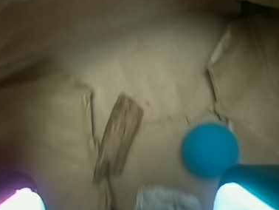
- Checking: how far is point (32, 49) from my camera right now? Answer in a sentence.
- That's 0.175 m.
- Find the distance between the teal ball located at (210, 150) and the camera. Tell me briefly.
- 0.173 m from the camera.
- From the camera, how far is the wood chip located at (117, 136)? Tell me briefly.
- About 0.182 m.
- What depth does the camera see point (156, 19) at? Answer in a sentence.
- Its depth is about 0.194 m.
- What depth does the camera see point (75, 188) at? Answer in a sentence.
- The camera is 0.182 m from point (75, 188).
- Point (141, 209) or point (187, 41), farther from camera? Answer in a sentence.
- The more distant is point (187, 41).
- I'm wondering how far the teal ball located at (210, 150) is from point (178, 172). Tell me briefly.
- Estimated: 0.037 m.
